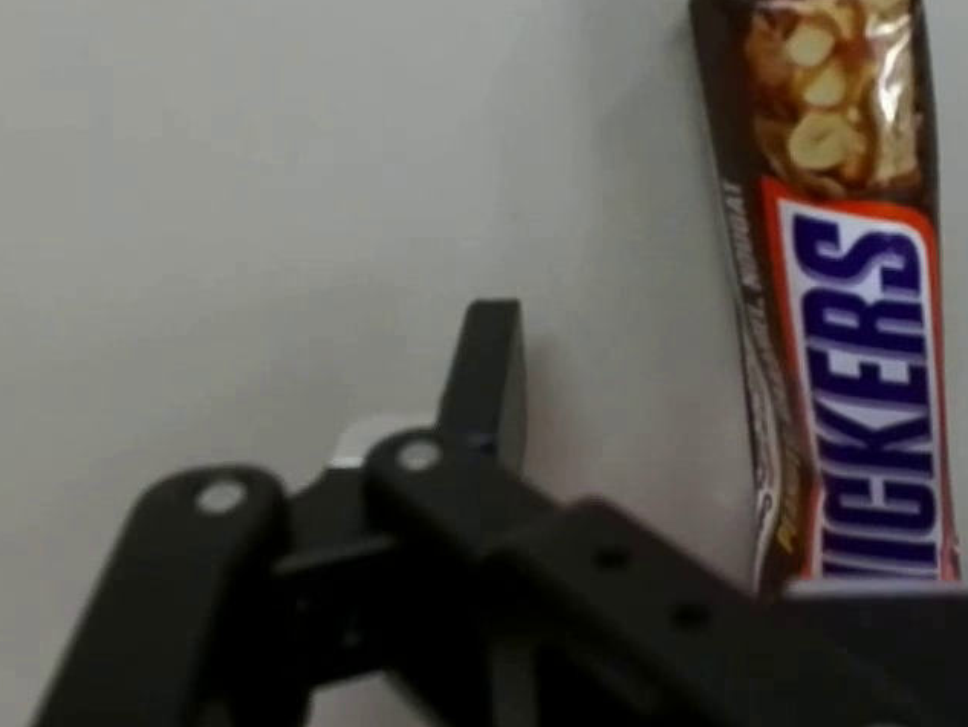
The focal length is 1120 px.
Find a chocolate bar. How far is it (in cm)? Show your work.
Location: (809, 35)
Edge pixels: (728, 252), (936, 231)
Size in pixels = sqrt((936 - 728)^2 + (252 - 231)^2) = 209 px
True size ≈ 2.9 cm
Depth = focal length * true size / size in pixels = 1120 * 2.9 / 209 = 15.5 cm
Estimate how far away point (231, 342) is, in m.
0.172
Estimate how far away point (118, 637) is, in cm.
9.1
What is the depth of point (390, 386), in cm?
17.7
